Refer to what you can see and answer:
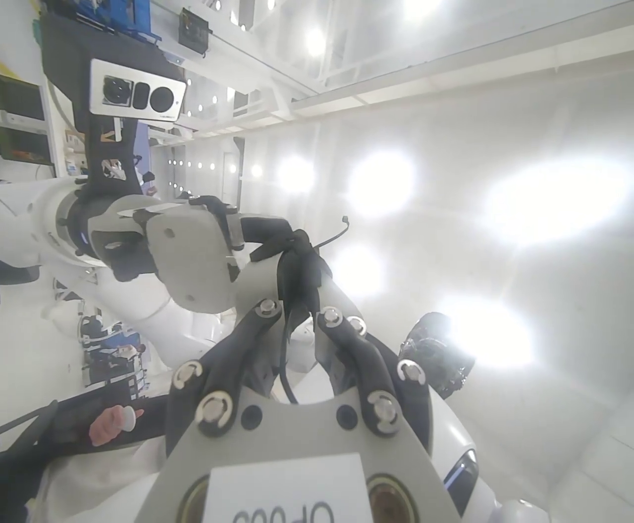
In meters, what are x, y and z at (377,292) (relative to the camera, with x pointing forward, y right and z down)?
(4.389, 1.448, 0.659)

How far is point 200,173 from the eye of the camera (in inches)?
279.06

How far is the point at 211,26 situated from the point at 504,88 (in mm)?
5438

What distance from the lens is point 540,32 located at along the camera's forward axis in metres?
3.03

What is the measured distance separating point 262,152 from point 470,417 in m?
7.30

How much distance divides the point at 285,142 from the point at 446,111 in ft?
11.36

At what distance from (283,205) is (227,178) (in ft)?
7.70

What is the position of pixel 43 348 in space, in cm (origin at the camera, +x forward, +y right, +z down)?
(235.1, -278.4, 94.3)

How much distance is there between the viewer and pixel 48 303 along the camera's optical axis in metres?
2.48

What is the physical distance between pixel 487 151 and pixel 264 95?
499.5 centimetres

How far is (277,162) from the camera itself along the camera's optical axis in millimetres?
5746

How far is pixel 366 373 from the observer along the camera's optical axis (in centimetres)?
6.7

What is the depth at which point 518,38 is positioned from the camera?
10.315ft

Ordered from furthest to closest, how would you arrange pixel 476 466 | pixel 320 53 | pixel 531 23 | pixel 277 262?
pixel 320 53 > pixel 531 23 > pixel 476 466 > pixel 277 262

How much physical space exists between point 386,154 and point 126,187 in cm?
487.8

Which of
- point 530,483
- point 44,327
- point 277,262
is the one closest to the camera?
point 277,262

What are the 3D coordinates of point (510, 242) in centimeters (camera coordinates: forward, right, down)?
(339.4, 316.2, -26.7)

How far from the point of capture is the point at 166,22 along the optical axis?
4263 millimetres

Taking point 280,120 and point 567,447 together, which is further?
point 280,120

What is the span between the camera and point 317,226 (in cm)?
513.2

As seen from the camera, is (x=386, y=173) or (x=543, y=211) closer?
(x=543, y=211)

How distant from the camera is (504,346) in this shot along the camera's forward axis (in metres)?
3.52

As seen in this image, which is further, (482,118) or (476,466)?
(482,118)
